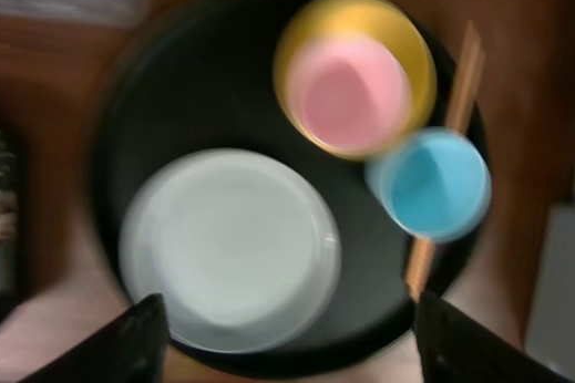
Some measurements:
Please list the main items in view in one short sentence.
A round black tray holds a white dish, a pink cup inside a yellow one, a blue cup and a slender wooden item.
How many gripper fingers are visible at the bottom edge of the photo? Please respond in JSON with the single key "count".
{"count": 2}
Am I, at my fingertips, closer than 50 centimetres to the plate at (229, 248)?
Yes.
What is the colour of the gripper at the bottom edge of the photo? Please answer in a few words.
Black or very dark grey.
